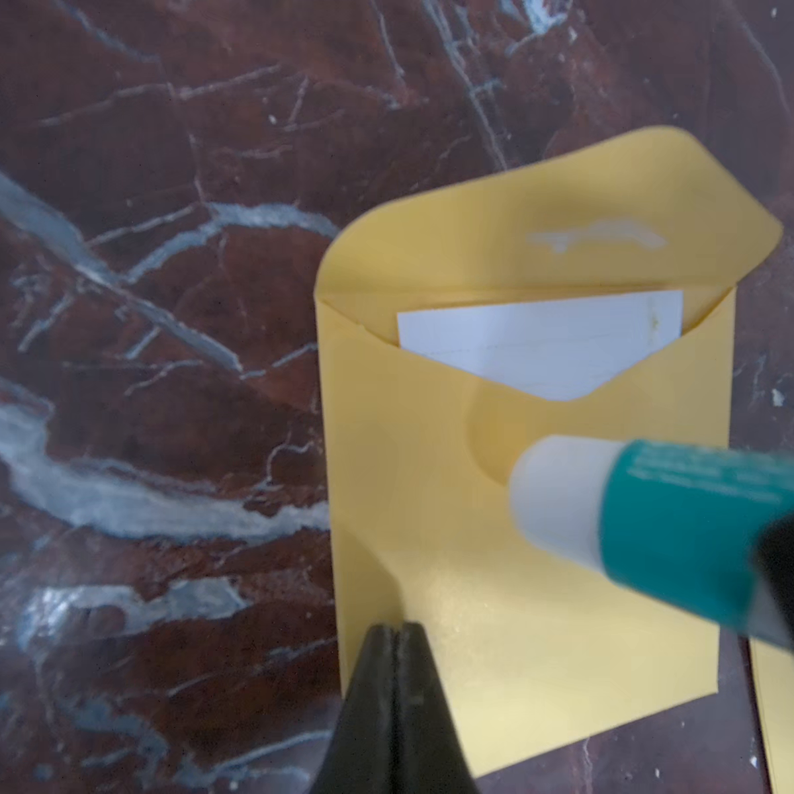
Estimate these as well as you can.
Is the yellow envelope closer to the image's right edge than to its left edge?
=> Yes
If this photo were cut into a left photo and a right photo, which one, left or right, would the yellow envelope mostly be missing from?
=> Left
